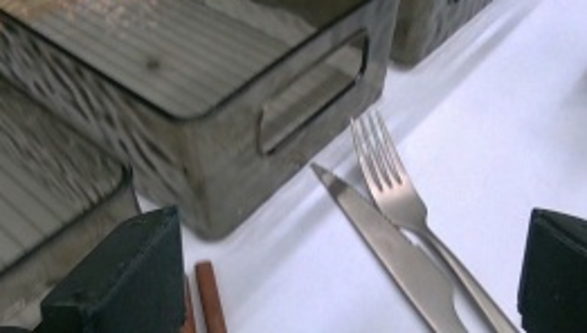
checking depth order, point (471, 291) or point (572, 147) nearer the camera?

Point (471, 291).

Is it point (142, 138) or point (70, 1) that's closer to the camera?

Point (142, 138).

Kindly provide the distance between point (70, 1) and point (565, 41).

~36.2 cm.

Please tell me whether point (311, 142) or point (565, 41) is farther from the camera.

Point (565, 41).

What depth does the camera see point (297, 208) at?

~24.5 cm.

In the actual world, point (297, 208) is how far from point (142, 138)?

~8.3 cm.

